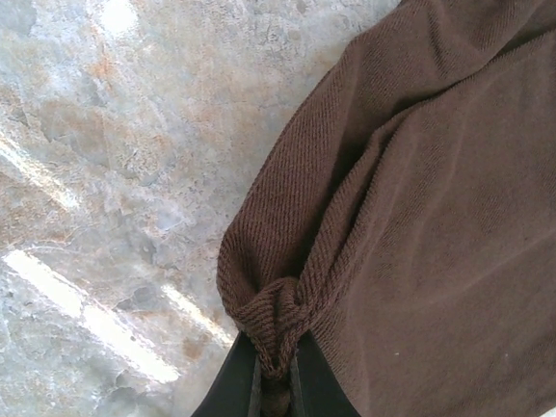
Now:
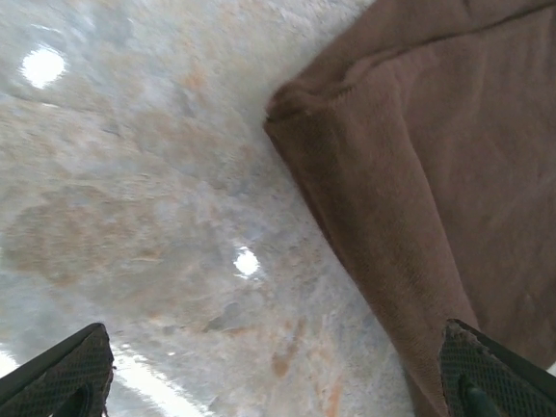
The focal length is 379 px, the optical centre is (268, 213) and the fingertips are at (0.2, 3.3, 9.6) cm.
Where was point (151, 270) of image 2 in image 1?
[60, 251]
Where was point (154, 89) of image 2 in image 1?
[61, 78]
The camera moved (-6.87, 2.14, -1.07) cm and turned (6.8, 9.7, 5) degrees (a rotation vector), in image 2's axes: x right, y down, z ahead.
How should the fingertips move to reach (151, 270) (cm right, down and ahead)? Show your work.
In image 1: (60, 251)
Lens distortion: small
Without the rotation = (60, 251) rotated by (-6.8, -9.7, -5) degrees = (-33, 329)
Shift in x = -33 − 151 = -184 px
Pixels from centre = -33 − 268 = -301 px
Depth = (focal length × move right − pixels from centre × move ahead) ÷ shift = (379 × (-6.87) − (-301) × (-1.07)) ÷ (-184) = (-2603.73 − 322.07) ÷ (-184) = -2925.8 ÷ (-184) = 15.9 cm
Right of the camera = (x − centre x) × depth ÷ focal length = (151 − 268) × 15.9 ÷ 379 = -4.9 cm
Down from the camera = (y − centre y) × depth ÷ focal length = (270 − 213) × 15.9 ÷ 379 = 2.4 cm
Offset = (right, down, depth) − fingertips = (-4.9, 2.4, 15.9) − (0.2, 3.3, 9.6) = (-5.1, -0.9, 6.3) cm
Between the fingers? no
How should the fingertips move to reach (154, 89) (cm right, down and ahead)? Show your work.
In image 1: (61, 78)
Lens distortion: small
Without the rotation = (61, 78) rotated by (-6.8, -9.7, -5) degrees = (-33, 137)
Shift in x = -33 − 154 = -187 px
Pixels from centre = -33 − 268 = -301 px
Depth = (focal length × move right − pixels from centre × move ahead) ÷ shift = (379 × (-6.87) − (-301) × (-1.07)) ÷ (-187) = (-2603.73 − 322.07) ÷ (-187) = -2925.8 ÷ (-187) = 15.6 cm
Right of the camera = (x − centre x) × depth ÷ focal length = (154 − 268) × 15.6 ÷ 379 = -4.7 cm
Down from the camera = (y − centre y) × depth ÷ focal length = (89 − 213) × 15.6 ÷ 379 = -5.1 cm
Offset = (right, down, depth) − fingertips = (-4.7, -5.1, 15.6) − (0.2, 3.3, 9.6) = (-4.9, -8.4, 6.0) cm
Between the fingers? no
